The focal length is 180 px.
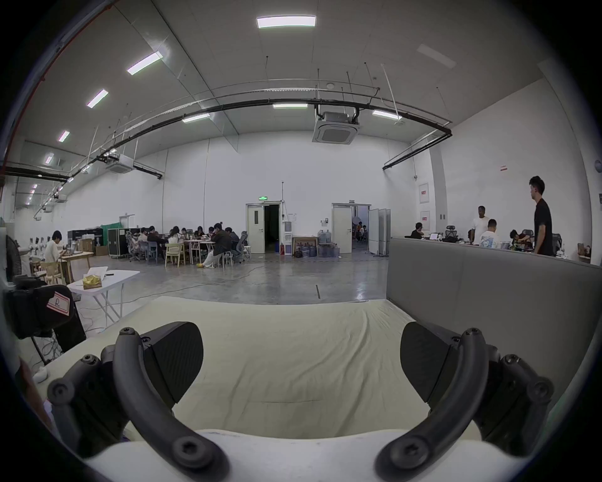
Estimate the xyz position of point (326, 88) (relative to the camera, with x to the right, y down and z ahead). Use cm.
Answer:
(75.5, -457.7, 401.2)

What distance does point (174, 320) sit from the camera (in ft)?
2.937

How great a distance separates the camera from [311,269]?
4706 millimetres

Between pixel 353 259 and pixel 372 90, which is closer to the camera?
pixel 372 90

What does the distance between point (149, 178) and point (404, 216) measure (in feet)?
41.594

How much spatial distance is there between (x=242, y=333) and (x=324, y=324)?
477 millimetres

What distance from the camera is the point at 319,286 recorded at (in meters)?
3.201

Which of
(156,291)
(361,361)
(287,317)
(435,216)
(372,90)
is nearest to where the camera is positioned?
(361,361)

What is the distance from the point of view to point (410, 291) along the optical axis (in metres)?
0.992

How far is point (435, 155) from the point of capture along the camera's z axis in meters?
5.800

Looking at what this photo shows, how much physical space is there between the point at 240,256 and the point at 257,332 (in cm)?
497.9

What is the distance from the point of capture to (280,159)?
6998 millimetres

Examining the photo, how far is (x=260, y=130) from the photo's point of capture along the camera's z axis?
671.1cm

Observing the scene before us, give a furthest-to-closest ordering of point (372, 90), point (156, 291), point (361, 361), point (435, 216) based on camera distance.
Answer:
point (435, 216), point (372, 90), point (156, 291), point (361, 361)

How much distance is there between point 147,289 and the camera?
8.083ft

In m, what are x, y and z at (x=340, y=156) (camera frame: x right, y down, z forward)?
(1.722, -3.679, 7.068)

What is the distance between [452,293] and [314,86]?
5913 millimetres

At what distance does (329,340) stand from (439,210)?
7.851 m

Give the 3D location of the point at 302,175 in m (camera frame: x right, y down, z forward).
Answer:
(0.060, -2.721, 7.074)

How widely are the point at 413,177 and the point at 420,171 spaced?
0.510 m

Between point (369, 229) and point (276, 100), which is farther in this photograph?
point (369, 229)

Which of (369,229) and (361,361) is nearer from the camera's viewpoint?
(361,361)

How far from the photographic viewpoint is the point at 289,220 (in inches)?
280.40
